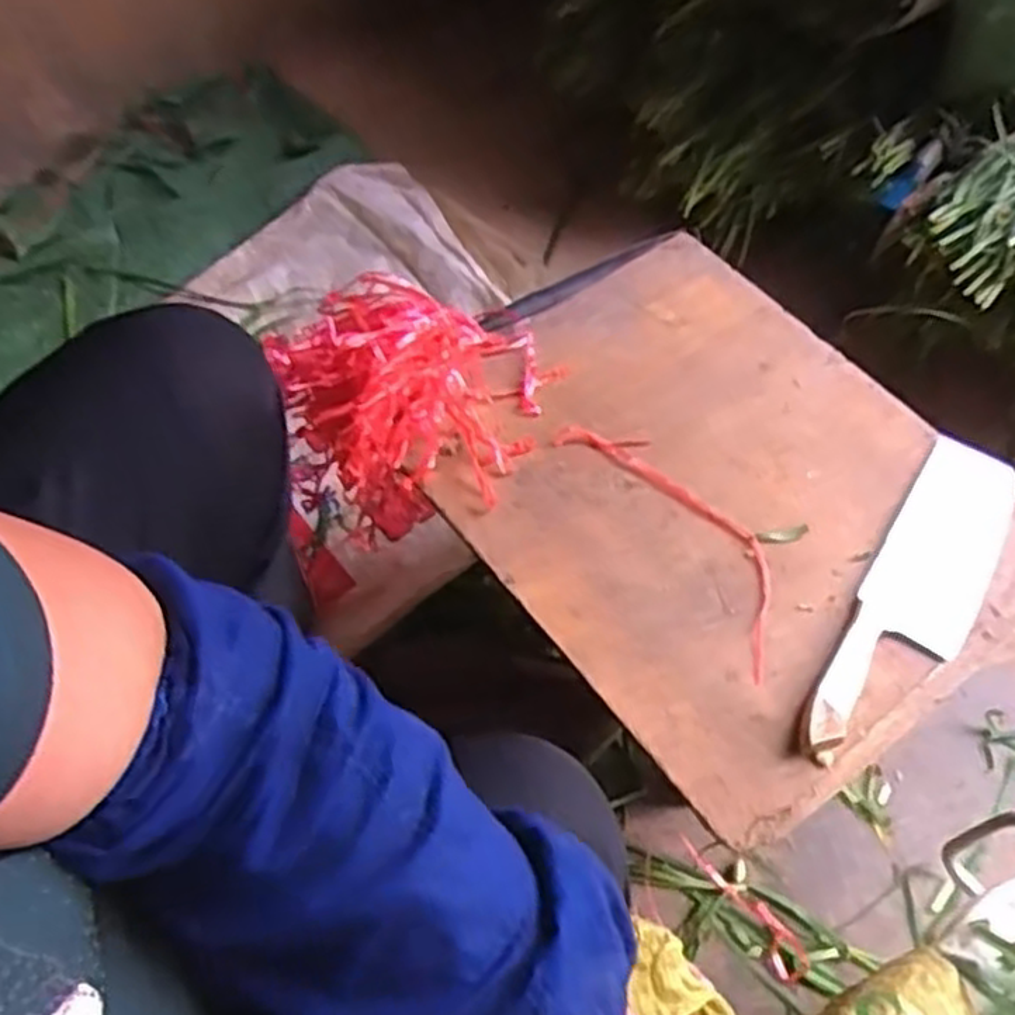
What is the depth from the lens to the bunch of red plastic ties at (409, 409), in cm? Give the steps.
Edges: (272, 372), (559, 372)
Actual size across the view: about 23.6 cm
Size in pixels = 559 - 272 = 287 px
Focal length: about 970 px
Depth = focal length * actual size / size in pixels = 970 * 23.6 / 287 = 79.8 cm
